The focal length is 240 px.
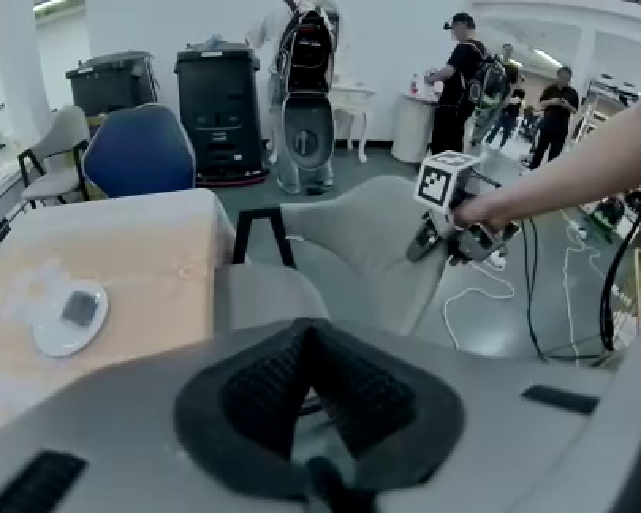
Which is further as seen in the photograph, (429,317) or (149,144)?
(429,317)

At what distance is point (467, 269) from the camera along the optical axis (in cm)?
140.8

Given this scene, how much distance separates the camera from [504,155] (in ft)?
10.744

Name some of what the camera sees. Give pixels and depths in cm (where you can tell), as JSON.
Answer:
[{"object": "white disc", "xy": [70, 315]}, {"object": "chair", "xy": [363, 247]}, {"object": "table", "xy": [124, 271], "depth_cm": 38.9}]

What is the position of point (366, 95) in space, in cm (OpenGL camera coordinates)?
(45.3, 148.5, -189.4)

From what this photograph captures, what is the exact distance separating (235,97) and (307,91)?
0.523 meters

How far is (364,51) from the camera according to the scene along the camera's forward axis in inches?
72.01

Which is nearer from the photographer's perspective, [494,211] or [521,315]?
[494,211]

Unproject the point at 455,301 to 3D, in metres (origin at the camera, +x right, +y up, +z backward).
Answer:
(0.723, -0.266, -1.232)

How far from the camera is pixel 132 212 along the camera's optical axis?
1.652ft

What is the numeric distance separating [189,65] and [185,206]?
4.341ft

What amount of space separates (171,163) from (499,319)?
1.727m

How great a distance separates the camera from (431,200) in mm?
334

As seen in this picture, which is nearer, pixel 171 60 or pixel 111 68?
pixel 111 68

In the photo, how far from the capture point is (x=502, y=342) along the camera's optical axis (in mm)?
1066

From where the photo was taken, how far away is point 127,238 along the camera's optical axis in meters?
0.446

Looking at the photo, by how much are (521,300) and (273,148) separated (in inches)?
90.21

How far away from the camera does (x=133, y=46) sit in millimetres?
1205
